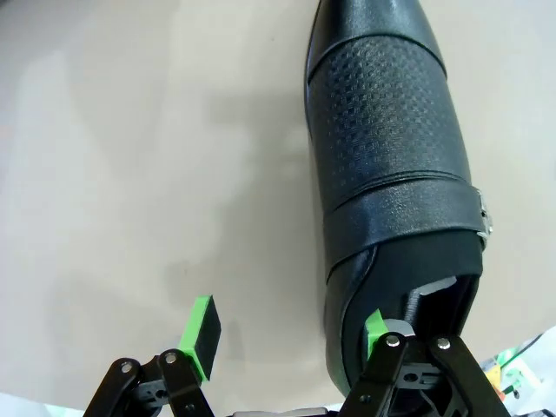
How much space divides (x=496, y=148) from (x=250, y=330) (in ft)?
0.760

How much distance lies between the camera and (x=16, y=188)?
0.173 m

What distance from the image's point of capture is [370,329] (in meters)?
0.109

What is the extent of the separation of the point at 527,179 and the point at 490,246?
6.8 centimetres

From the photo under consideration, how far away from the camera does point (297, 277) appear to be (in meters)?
0.210

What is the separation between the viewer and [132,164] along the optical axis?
180 millimetres

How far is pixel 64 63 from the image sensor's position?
0.515 ft

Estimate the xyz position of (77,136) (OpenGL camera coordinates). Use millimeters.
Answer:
(-132, 50, -171)

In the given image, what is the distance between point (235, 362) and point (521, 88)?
320 millimetres

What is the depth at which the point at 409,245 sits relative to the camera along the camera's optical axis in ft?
0.369

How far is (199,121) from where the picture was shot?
17.8cm

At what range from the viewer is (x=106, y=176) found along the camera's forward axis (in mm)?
180

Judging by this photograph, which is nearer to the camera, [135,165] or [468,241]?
[468,241]

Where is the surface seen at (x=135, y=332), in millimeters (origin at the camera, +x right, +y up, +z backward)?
(-111, -90, -210)

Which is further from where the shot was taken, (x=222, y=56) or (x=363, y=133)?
(x=222, y=56)

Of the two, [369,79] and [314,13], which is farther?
[314,13]

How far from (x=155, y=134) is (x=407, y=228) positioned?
149 mm

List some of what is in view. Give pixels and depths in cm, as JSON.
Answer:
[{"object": "shoe", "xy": [390, 165], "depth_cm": 12.4}]
